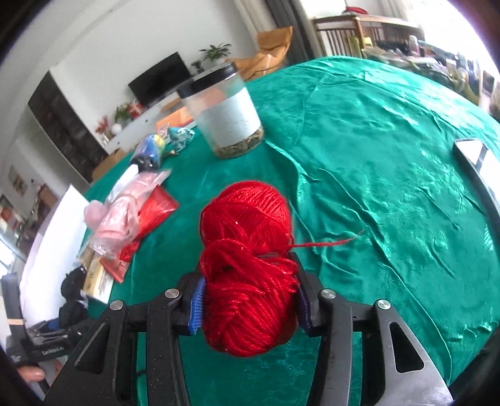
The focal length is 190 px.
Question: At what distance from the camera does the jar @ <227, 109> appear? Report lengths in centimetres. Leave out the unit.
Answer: 20.6

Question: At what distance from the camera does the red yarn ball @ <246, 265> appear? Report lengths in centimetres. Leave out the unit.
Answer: 9.1

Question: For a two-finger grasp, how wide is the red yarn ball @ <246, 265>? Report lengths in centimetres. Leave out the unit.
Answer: 5.1

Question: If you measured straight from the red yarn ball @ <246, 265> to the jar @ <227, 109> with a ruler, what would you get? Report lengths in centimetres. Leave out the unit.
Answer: 18.6

